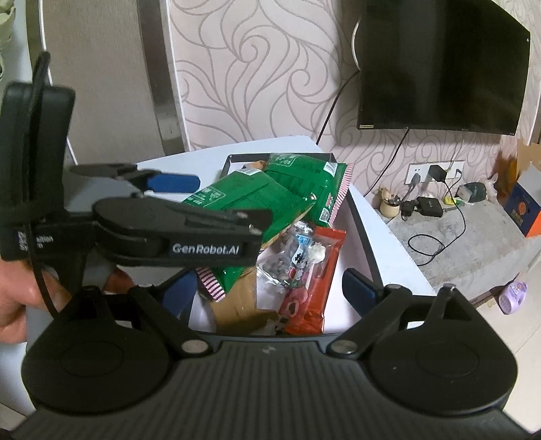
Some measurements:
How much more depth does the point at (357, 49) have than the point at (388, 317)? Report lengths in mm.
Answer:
430
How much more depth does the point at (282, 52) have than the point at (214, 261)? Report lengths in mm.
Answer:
426
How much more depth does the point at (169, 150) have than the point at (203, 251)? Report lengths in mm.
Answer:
479
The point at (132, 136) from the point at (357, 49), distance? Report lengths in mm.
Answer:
600
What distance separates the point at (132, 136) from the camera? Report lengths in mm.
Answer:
552
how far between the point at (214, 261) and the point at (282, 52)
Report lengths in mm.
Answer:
605
